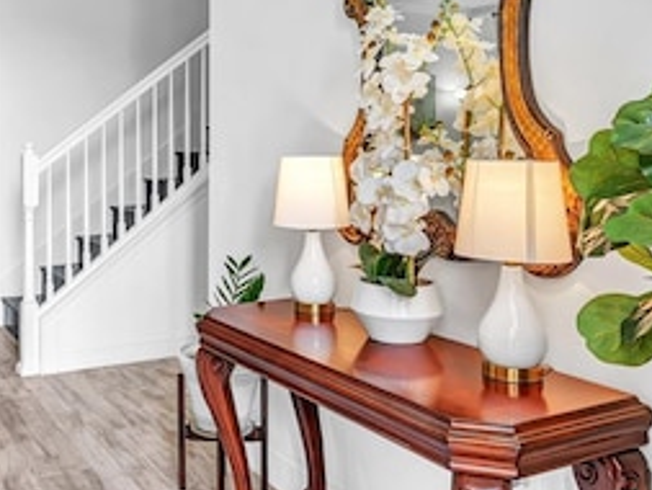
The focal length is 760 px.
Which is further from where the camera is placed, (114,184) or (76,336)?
(114,184)

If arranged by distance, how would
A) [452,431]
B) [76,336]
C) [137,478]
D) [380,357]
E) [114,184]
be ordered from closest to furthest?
[452,431] < [380,357] < [137,478] < [76,336] < [114,184]

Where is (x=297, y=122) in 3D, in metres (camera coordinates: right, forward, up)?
(-0.11, 2.58, 0.42)

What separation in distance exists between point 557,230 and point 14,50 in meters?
4.10

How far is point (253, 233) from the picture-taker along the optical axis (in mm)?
2842

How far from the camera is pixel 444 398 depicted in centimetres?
159

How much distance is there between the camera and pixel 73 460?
2.93 meters

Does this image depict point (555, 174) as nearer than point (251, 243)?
Yes

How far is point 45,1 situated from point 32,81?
55 cm

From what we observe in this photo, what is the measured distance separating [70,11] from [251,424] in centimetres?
329

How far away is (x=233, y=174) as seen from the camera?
9.50 ft

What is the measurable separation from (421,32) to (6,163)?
11.5 feet

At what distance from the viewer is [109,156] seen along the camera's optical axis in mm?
4881

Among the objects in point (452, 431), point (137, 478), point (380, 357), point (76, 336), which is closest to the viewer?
point (452, 431)

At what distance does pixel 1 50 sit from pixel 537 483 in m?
4.09

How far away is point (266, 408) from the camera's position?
2.71m

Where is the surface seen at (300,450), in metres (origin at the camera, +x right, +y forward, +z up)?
(-0.11, 2.77, -0.70)

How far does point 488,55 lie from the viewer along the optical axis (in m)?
1.88

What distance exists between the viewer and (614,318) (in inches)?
45.4

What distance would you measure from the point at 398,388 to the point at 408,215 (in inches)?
16.7

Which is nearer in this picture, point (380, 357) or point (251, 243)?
point (380, 357)

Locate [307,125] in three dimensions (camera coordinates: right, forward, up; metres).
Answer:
(-0.07, 2.54, 0.40)

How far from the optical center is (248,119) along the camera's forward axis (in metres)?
2.79
